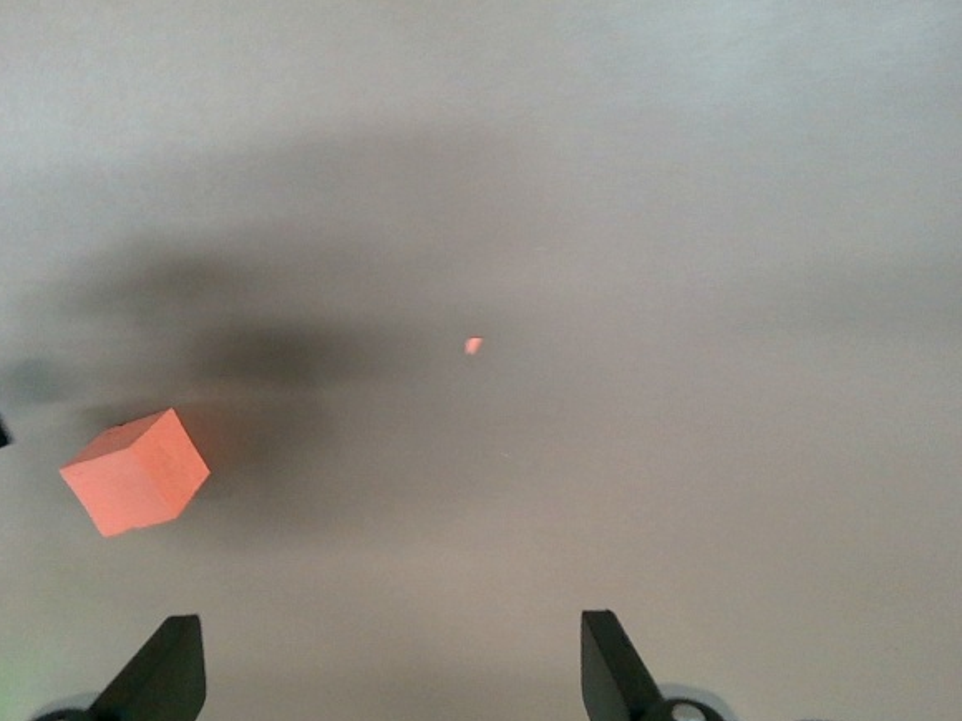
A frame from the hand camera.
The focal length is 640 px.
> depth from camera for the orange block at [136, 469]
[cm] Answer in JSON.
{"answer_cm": 41.1}
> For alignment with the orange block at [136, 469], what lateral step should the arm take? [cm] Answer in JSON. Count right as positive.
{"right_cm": -17.9}
